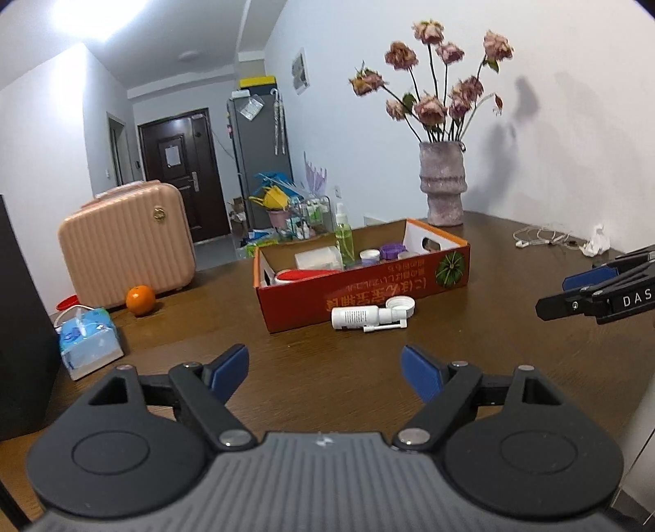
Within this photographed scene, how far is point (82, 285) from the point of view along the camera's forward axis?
0.511 m

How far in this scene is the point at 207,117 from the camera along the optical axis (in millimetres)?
4054

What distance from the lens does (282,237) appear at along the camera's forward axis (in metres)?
2.858

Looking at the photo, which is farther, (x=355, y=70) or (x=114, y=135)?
(x=114, y=135)

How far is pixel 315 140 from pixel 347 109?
2.257 ft

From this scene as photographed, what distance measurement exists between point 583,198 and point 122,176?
4.345m

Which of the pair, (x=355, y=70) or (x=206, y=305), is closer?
(x=206, y=305)

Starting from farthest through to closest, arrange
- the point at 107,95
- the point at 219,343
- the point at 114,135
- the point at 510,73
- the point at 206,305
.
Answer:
the point at 114,135, the point at 107,95, the point at 510,73, the point at 206,305, the point at 219,343

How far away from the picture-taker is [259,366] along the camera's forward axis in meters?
0.349

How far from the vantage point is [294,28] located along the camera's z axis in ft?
6.306

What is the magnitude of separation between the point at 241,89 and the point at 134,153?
2.081 meters

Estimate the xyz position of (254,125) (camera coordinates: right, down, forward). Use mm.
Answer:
(-739, -1534, 2841)

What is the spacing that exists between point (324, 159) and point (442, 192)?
1590 mm

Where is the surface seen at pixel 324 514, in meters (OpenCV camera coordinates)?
(0.000, 0.039, 0.039)

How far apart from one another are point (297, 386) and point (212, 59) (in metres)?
4.552

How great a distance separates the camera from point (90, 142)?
2016mm

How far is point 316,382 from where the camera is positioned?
1.024 ft

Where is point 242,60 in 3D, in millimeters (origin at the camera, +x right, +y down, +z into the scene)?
(-1038, -2645, 3013)

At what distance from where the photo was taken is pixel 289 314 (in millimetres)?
409

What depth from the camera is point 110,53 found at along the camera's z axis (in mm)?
2002

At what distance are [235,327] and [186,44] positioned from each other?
12.520ft

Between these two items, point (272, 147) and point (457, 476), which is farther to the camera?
point (272, 147)

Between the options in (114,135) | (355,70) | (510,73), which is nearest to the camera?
(510,73)
